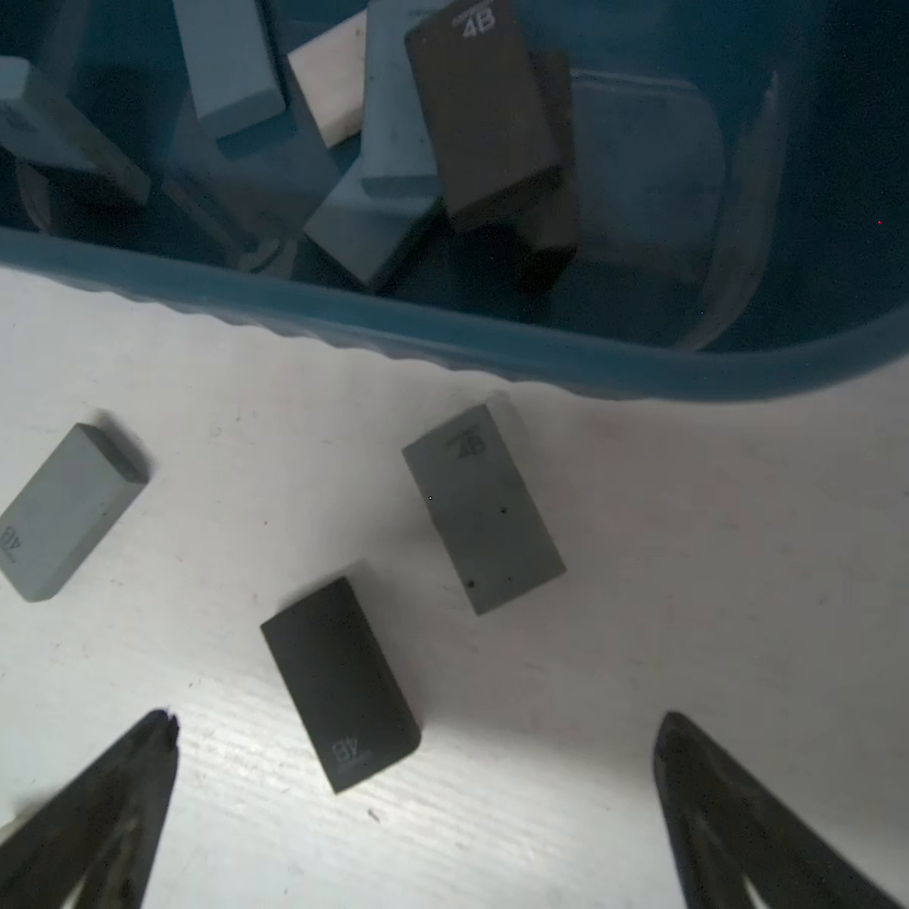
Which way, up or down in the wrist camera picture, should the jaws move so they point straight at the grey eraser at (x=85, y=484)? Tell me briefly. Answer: Up, toward the grey eraser at (x=85, y=484).
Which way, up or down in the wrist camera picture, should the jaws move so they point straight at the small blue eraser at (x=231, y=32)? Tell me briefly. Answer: Up, toward the small blue eraser at (x=231, y=32).
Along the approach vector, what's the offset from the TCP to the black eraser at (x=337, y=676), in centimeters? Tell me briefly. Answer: 3.1 cm from the fingertips.
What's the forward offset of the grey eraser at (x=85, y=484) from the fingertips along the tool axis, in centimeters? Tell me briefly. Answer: Something like 6.5 cm.
